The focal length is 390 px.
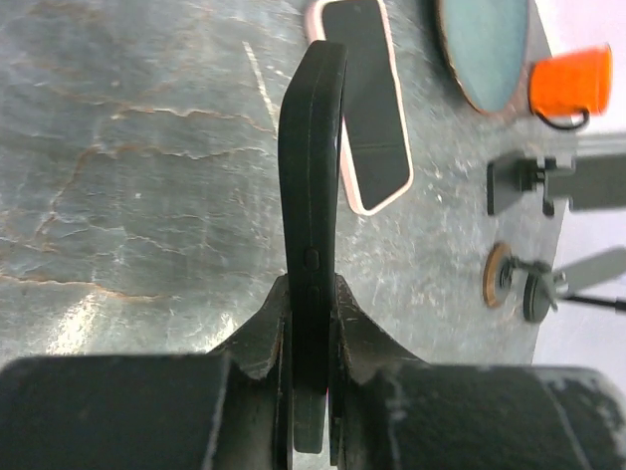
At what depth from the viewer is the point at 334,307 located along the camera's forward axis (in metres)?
0.109

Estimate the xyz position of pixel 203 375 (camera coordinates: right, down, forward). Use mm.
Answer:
(-11, 14, 39)

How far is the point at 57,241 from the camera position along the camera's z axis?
16.6 centimetres

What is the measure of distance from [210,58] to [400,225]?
0.705 feet

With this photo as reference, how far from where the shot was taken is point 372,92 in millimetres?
286

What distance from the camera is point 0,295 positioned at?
0.506 ft

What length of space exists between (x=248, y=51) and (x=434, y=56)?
216 millimetres

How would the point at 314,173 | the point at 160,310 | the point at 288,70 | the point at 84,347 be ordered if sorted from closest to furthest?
the point at 314,173 → the point at 84,347 → the point at 160,310 → the point at 288,70

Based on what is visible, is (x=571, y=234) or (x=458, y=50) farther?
(x=571, y=234)

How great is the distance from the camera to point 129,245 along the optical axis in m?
0.187

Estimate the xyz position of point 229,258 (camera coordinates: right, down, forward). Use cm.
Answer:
(-4.9, 1.4, 22.8)

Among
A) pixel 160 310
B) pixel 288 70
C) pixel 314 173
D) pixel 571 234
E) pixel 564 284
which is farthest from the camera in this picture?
pixel 571 234

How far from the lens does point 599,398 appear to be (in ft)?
0.103

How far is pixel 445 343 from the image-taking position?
445 mm

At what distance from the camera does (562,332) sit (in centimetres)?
74.4

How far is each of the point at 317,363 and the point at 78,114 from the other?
146mm

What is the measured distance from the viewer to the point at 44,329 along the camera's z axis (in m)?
0.166

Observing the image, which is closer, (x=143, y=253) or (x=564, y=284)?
(x=143, y=253)

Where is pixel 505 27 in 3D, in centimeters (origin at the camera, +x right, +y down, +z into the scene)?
(21.8, -23.5, 43.6)

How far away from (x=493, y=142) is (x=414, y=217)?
0.198 meters

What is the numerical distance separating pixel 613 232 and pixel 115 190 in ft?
2.915

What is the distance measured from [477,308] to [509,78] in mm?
281

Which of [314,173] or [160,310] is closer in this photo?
[314,173]
